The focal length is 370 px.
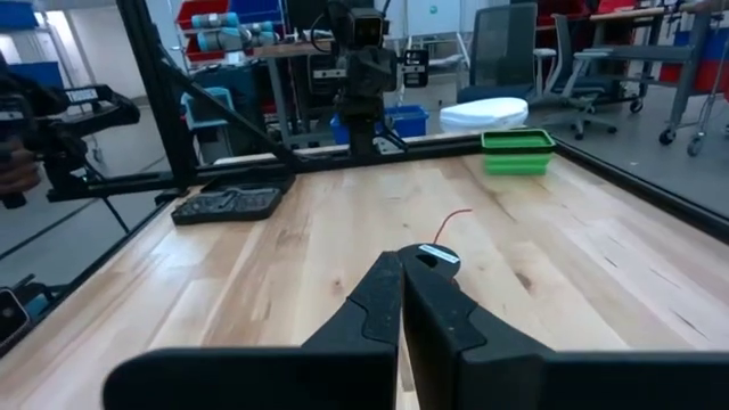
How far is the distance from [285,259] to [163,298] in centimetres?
13.6

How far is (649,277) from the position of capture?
1.145ft

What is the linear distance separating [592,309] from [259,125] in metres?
2.441

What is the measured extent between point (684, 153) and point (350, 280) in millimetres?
3234

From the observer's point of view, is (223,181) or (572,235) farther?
(223,181)

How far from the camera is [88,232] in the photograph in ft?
7.890

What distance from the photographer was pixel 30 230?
8.388ft

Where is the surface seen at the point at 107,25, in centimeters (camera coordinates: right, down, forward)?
(-293.3, -206.0, 414.9)

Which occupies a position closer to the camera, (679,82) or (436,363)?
(436,363)

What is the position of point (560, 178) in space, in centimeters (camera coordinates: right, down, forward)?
(31.0, -4.6, 58.6)

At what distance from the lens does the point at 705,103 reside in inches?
103.88

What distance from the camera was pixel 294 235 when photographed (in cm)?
50.0

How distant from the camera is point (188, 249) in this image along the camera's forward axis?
0.493m

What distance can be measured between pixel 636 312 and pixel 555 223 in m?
0.162

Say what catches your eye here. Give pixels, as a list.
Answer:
- cord [443, 224]

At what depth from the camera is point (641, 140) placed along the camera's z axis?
2964 mm

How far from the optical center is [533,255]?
40.0cm
